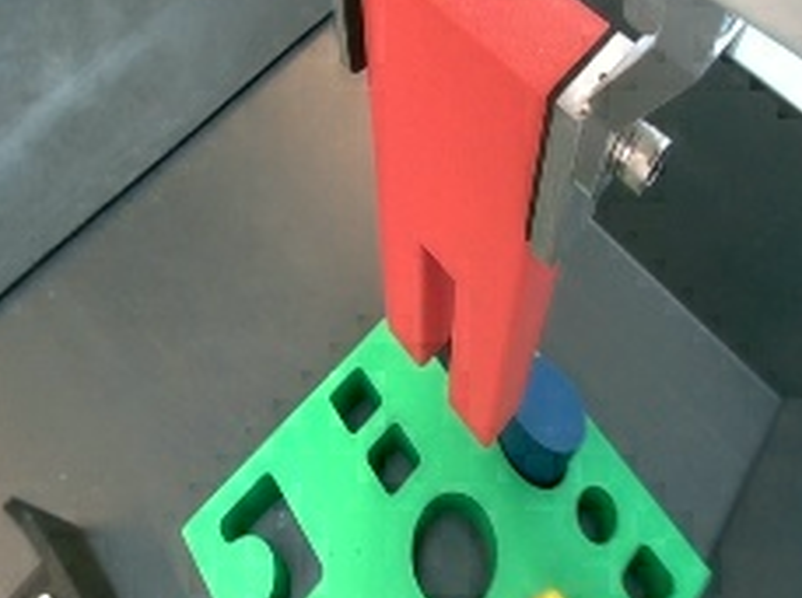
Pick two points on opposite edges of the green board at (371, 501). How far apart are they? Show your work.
True size ~ 27.9 cm
Endpoints: (208, 501), (653, 501)
Size in the image = 653 - 208 = 445 px
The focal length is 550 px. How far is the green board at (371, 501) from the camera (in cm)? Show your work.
Distance from the camera = focal length * true size / size in the image = 550 * 27.9 / 445 = 34.5 cm
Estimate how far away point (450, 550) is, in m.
0.374
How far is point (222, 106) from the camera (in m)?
0.524
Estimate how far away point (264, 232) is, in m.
0.473
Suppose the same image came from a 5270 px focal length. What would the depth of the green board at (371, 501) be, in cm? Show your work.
Distance from the camera = focal length * true size / size in the image = 5270 * 27.9 / 445 = 330.4 cm
